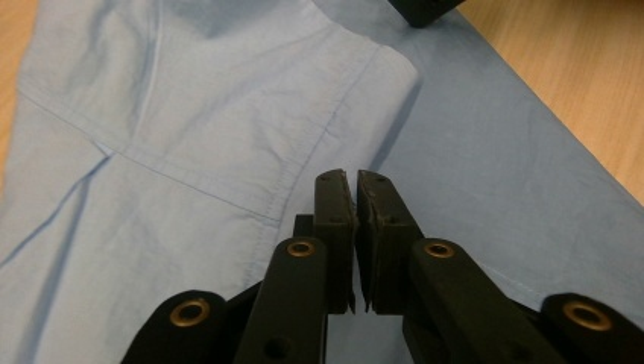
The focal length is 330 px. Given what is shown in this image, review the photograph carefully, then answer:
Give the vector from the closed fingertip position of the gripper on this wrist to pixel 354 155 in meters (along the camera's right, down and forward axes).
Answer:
(0.004, -0.019, 0.023)

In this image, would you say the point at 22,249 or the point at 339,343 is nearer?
the point at 339,343

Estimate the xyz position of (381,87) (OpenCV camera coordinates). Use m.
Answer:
(0.028, -0.044, 0.152)

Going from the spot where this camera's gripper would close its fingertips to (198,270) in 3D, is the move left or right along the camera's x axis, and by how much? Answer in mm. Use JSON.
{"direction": "left", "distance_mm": 57}

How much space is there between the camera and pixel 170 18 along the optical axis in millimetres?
189

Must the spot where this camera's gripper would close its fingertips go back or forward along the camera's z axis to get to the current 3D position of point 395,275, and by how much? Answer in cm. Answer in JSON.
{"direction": "back", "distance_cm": 3.5}

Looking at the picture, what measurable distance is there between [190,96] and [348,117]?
0.079 m

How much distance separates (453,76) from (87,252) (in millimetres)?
175

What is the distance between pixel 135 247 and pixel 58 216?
0.042 m

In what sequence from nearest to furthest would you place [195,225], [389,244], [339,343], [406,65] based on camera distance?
[389,244] → [339,343] → [195,225] → [406,65]

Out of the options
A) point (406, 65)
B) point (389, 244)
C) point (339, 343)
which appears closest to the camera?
point (389, 244)

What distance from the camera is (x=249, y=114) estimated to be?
153mm

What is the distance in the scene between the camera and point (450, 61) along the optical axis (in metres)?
0.154

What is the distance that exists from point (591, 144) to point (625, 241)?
39mm

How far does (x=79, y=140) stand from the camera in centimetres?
15.8

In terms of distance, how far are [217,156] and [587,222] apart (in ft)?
0.478

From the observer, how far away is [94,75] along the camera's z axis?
17.6 centimetres

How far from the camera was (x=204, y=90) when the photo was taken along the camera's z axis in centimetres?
16.3

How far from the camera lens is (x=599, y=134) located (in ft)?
0.428

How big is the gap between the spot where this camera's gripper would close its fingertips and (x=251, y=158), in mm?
53

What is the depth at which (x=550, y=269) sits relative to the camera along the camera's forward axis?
0.367 ft

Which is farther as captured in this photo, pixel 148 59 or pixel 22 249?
pixel 148 59

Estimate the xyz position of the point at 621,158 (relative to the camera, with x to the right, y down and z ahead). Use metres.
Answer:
(0.115, -0.009, 0.125)

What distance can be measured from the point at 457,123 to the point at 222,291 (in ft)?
0.373

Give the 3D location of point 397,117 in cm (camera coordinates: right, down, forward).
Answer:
(3.3, -2.8, 14.4)

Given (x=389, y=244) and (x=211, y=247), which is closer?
(x=389, y=244)

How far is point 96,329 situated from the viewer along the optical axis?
12.0 centimetres
